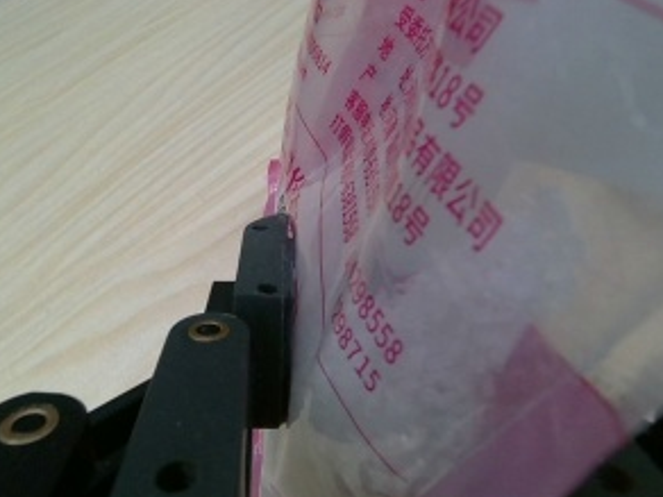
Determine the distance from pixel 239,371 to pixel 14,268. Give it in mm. 172 mm.
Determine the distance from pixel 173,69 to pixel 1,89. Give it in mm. 115 mm.
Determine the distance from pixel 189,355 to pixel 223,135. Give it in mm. 169 mm.
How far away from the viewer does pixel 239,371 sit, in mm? 67 mm.
